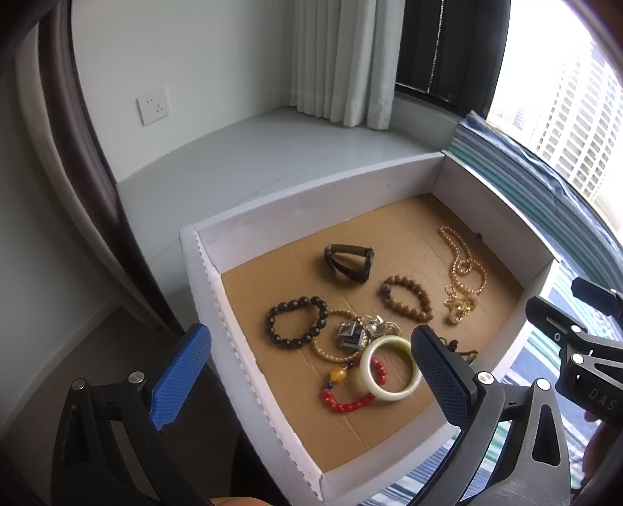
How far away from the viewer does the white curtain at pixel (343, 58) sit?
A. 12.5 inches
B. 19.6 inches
B
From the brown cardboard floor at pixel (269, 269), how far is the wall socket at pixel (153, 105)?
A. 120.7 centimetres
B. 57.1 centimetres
B
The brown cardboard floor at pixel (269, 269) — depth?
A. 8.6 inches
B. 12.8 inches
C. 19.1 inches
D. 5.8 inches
B
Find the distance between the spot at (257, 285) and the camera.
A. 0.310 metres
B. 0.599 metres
A
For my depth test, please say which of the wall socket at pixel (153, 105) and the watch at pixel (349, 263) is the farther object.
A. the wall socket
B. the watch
A
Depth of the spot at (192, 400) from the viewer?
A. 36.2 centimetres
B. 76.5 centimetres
B
